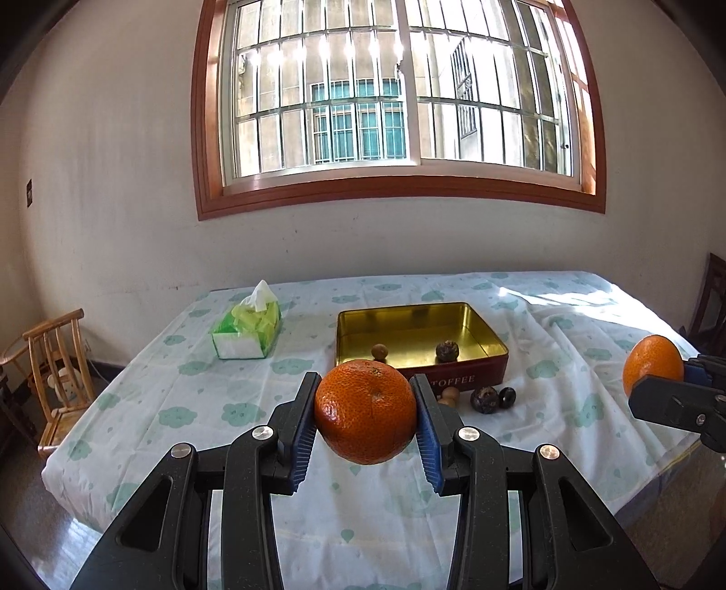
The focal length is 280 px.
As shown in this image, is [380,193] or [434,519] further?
[380,193]

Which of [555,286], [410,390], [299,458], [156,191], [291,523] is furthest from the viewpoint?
[156,191]

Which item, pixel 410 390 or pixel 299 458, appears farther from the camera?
pixel 410 390

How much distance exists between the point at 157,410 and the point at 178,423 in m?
0.057

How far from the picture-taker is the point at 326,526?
0.630 feet

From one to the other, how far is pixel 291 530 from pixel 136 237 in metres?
1.240

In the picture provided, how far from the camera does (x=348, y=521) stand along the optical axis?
197 mm

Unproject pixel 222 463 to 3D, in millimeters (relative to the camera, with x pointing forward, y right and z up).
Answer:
(67, -43, -47)

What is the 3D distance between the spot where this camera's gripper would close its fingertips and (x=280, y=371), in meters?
0.319

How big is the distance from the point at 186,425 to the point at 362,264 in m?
0.709

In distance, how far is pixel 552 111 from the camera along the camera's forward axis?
79.1 cm

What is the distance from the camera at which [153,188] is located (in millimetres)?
789

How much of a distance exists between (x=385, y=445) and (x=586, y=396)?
0.358 m

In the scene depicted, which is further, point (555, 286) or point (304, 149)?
point (304, 149)

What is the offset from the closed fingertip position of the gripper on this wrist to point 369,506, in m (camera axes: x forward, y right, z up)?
(0.082, 0.005, -0.151)

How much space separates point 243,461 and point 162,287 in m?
1.225

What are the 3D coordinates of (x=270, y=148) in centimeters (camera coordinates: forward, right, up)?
(94.3, -37.7, 63.5)

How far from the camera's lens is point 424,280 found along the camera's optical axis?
0.750 meters

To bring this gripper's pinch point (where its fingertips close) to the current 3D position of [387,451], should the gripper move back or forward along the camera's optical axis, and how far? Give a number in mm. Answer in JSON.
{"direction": "back", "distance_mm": 41}

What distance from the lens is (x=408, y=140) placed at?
814 millimetres

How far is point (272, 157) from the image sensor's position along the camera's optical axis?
3.149 ft

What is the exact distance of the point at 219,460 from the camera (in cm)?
6.8

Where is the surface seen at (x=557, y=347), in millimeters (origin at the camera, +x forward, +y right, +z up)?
(399, 337, -71)

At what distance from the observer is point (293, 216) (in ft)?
2.760

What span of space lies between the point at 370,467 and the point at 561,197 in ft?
3.334

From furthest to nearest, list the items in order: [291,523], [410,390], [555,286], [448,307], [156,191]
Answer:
1. [156,191]
2. [555,286]
3. [448,307]
4. [291,523]
5. [410,390]

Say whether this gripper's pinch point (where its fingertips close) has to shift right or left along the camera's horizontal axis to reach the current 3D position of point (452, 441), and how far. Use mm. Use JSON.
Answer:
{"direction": "right", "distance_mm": 27}
